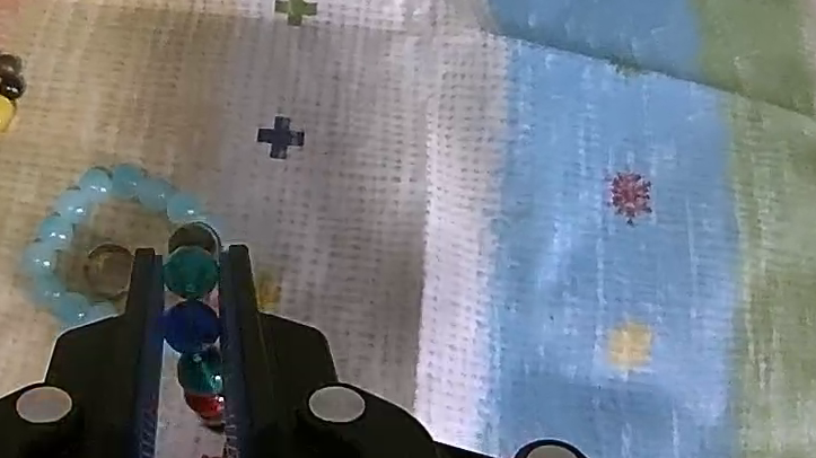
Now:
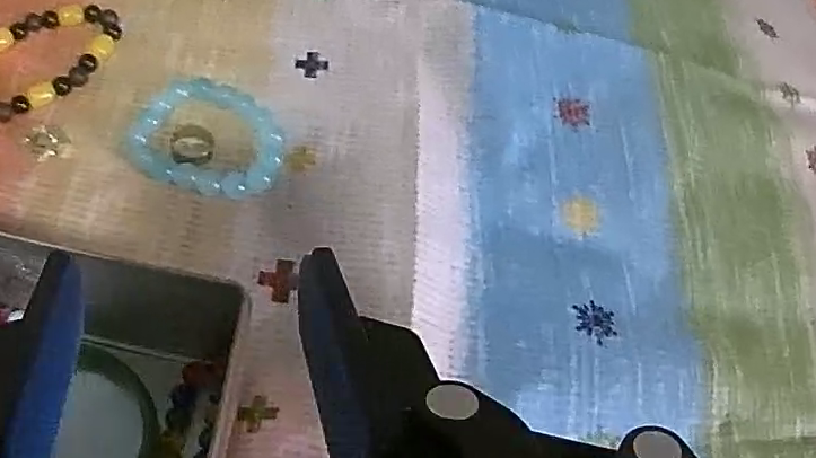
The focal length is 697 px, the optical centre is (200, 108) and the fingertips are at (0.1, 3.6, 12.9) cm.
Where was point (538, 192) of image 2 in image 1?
[580, 319]
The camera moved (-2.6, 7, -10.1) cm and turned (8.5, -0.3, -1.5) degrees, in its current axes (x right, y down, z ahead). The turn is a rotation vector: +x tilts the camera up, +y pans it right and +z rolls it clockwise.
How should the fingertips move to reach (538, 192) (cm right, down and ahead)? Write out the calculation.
Match in image 1: (580, 319)
Lens distortion: too large to triangulate
Depth by eye: about 29.6 cm
Right of the camera: about 15.8 cm
Down from the camera: about 3.9 cm
From the fingertips = (right, down, depth) - fingertips = (15.8, 3.9, 29.6) - (0.1, 3.6, 12.9) = (15.7, 0.3, 16.7) cm
Would closing now pinch that exact spot? no
